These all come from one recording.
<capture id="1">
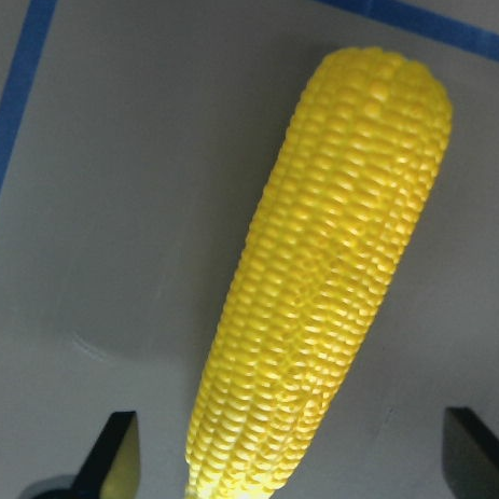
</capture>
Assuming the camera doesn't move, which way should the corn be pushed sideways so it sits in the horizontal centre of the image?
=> left
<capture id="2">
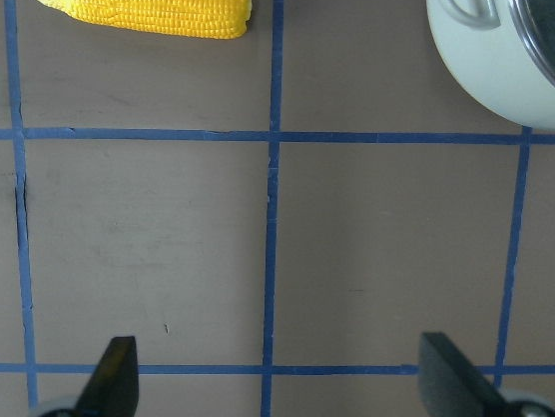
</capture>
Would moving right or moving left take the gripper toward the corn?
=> left
